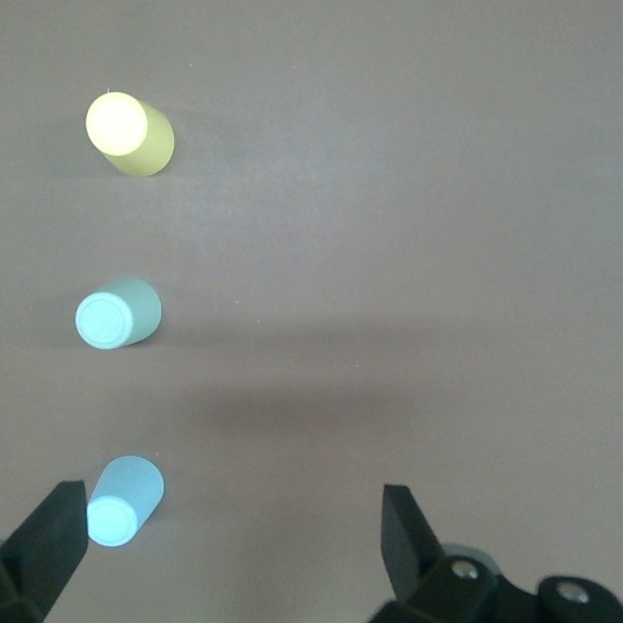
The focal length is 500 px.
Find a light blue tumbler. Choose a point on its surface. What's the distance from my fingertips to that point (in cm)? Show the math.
Where the fingertips would meet: at (240, 496), depth ≈ 16.4 cm
Light blue tumbler: at (127, 493), depth ≈ 52.2 cm
Ahead = object depth − fingertip depth = 52.2 − 16.4 = 35.8 cm
Right of the fingertips ≈ -14.1 cm
Down from the fingertips ≈ 12.9 cm
Straight-line distance = √(ahead² + right² + down²) = √(35.8² + (-14.1)² + 12.9²) = 40.6 cm
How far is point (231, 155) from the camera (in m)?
0.540
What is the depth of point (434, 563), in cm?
11.2
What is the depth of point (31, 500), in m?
0.598
